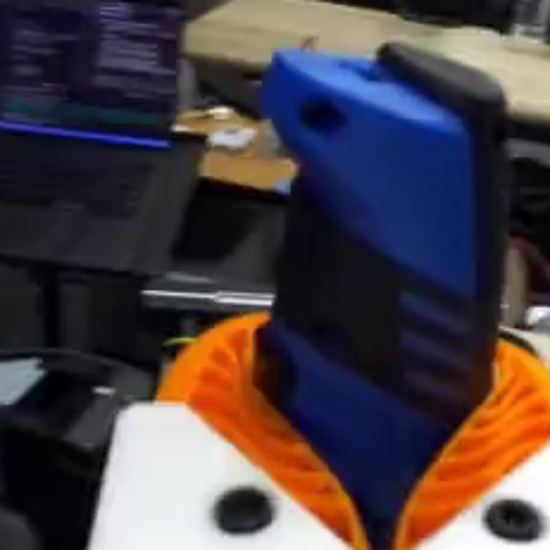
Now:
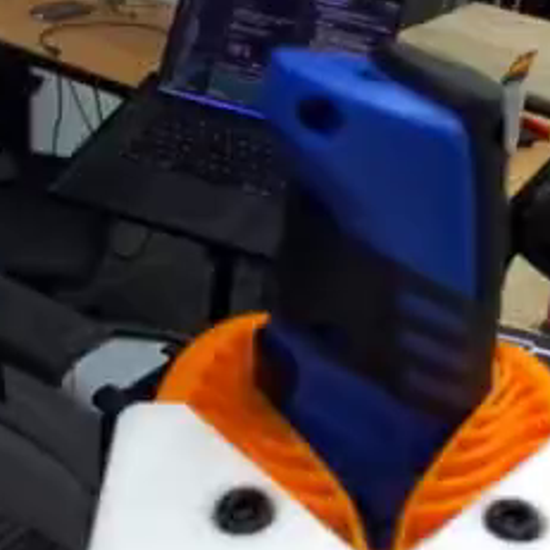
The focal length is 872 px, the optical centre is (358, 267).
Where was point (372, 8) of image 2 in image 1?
[157, 16]
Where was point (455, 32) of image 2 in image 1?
[238, 22]
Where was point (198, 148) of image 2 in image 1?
[5, 174]
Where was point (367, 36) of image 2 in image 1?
[153, 44]
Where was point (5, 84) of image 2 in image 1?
out of view
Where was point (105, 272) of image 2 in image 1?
out of view
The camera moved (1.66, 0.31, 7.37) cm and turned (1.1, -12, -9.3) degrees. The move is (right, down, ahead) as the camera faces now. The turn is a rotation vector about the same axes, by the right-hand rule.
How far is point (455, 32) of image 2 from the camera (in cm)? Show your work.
Match in image 1: (238, 22)
Lens distortion: small
With the camera's turn undone = (238, 22) rotated by (-1.1, 12, 9.3) degrees = (460, 39)
Disparity in y = 39 − 32 = 7 px, too small to triangulate
Depth ≈ 247.2 cm
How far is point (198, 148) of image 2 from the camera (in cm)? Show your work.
Match in image 1: (5, 174)
Lens distortion: small
With the camera's turn undone = (5, 174) rotated by (-1.1, 12, 9.3) degrees = (220, 157)
Disparity in x = 220 − 198 = 22 px
Pixels from centre = 220 − 358 = -138 px
Depth = (focal length × move right − pixels from centre × move ahead) ÷ disparity = (872 × 1.66 − (-138) × 7.37) ÷ 22 = (1447.52 − (-1017.06)) ÷ 22 = 2464.58 ÷ 22 = 112.0 cm
